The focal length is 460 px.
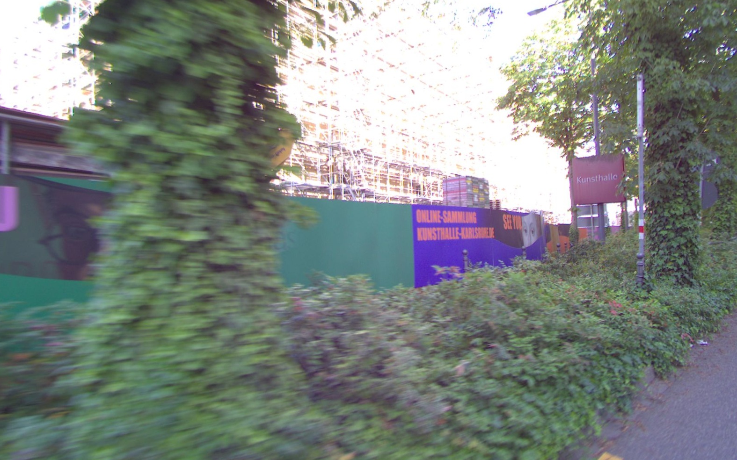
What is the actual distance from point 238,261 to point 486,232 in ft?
20.5

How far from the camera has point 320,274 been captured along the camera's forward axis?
6636 millimetres

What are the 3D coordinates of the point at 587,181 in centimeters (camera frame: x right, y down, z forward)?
(667, -143, 1379)

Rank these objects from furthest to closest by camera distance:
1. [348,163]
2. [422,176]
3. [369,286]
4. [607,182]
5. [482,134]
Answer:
[482,134] > [422,176] > [348,163] > [607,182] > [369,286]

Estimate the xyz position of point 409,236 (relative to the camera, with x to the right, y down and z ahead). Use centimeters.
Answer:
(73, 11, 820)

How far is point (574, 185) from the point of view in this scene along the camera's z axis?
45.5 ft

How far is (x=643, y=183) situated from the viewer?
26.4ft

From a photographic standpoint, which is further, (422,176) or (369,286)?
(422,176)

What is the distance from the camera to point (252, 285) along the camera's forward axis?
5738mm

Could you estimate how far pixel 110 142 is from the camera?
2.02 meters

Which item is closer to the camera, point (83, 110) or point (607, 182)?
point (83, 110)

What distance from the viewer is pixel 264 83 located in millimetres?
2413

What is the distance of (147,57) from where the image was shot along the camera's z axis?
6.37ft

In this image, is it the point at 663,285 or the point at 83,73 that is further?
the point at 663,285

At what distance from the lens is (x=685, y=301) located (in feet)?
20.5

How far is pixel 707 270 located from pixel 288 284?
8.62 metres

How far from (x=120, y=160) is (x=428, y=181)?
3437 centimetres

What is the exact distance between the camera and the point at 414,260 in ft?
27.0

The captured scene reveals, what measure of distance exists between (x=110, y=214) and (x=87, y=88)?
51 centimetres

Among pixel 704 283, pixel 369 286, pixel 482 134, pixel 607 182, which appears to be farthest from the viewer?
pixel 482 134

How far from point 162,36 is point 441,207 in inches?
290

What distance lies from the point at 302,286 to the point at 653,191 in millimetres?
6305

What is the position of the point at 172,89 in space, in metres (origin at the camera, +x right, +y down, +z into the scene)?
(-0.83, -0.57, 2.01)
